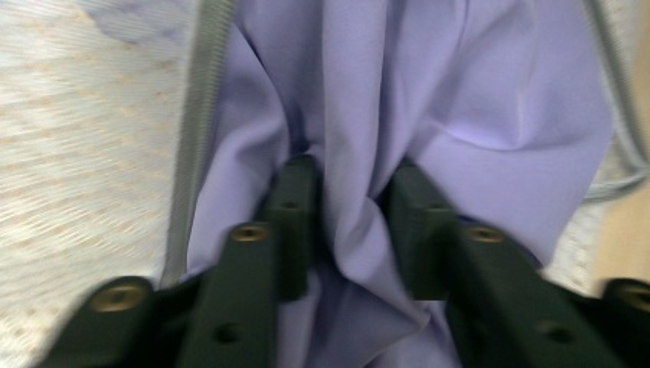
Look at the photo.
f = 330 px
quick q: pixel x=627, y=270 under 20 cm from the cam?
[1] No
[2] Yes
2
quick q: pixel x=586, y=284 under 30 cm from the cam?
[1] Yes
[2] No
1
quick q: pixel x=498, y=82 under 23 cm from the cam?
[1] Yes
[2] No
1
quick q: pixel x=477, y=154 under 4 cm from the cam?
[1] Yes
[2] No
2
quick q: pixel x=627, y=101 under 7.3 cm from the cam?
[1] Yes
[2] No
2
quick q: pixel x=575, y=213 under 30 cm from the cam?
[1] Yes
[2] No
1
